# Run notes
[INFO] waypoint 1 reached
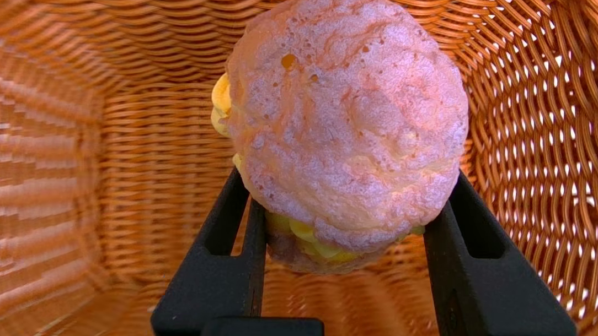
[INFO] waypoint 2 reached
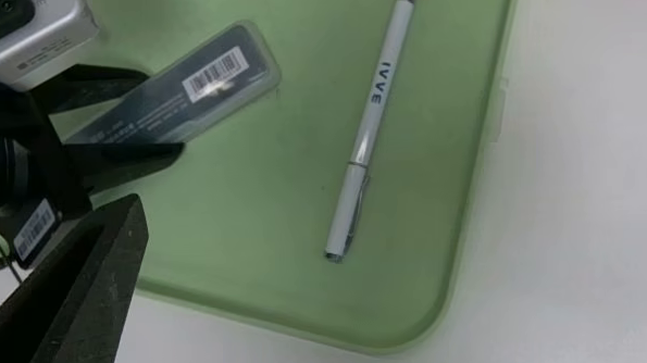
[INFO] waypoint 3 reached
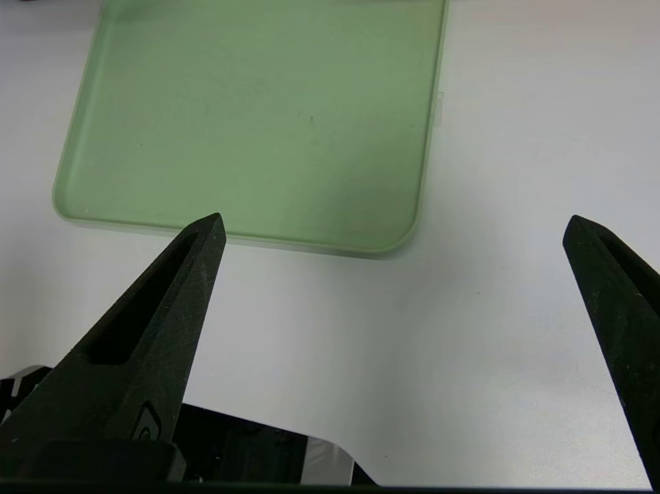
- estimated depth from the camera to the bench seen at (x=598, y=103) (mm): 313
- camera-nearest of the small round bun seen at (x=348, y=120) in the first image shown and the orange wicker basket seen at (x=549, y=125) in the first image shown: small round bun
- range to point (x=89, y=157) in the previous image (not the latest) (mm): 332
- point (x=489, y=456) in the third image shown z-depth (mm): 292
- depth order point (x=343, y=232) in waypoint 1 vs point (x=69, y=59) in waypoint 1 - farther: point (x=69, y=59) in waypoint 1
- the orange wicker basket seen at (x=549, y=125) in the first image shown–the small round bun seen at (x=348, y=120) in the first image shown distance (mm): 153
